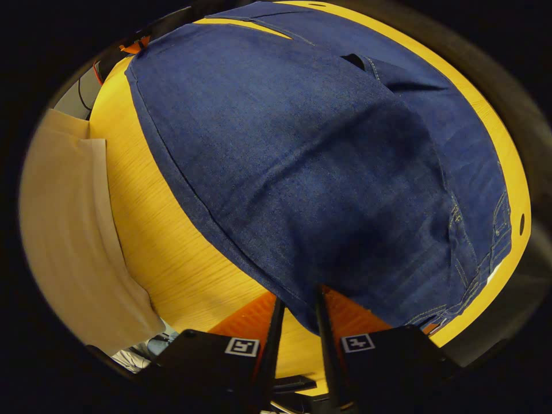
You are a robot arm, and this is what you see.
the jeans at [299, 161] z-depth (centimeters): 10
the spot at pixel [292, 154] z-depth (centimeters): 10
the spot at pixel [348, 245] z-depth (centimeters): 10
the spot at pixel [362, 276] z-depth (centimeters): 10
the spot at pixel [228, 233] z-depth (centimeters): 10
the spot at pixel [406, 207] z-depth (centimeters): 9
